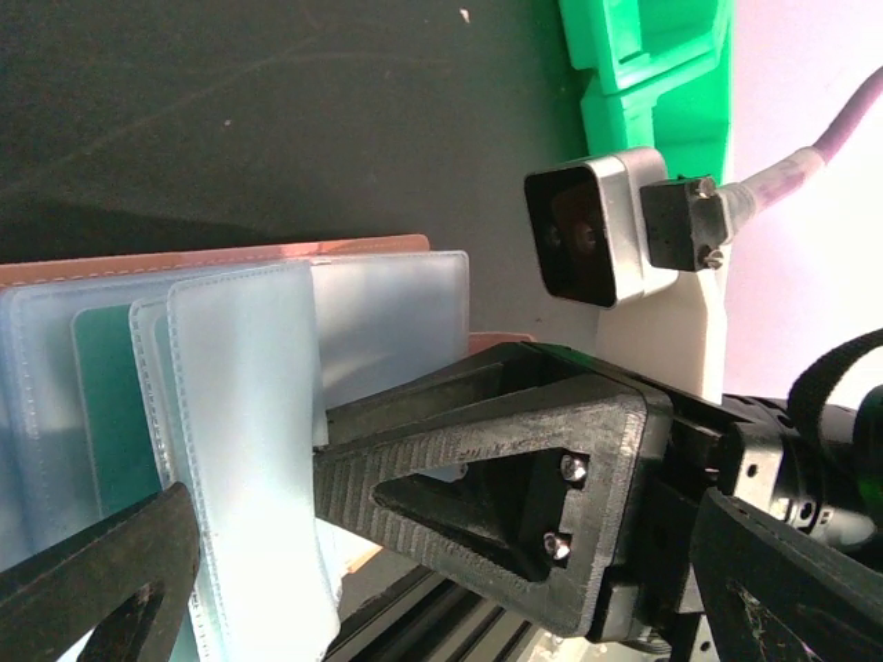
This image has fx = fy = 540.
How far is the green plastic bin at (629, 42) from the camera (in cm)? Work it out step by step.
Actual size ≈ 8.9 cm
Edges: (569, 46), (722, 46)
Apparent size = 722 − 569 = 153 px
Distance from the camera = focal length × actual size / apparent size = 540 × 8.9 / 153 = 31.4 cm
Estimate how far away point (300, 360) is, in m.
0.123
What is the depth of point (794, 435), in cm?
16.6
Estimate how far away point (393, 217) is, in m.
0.188
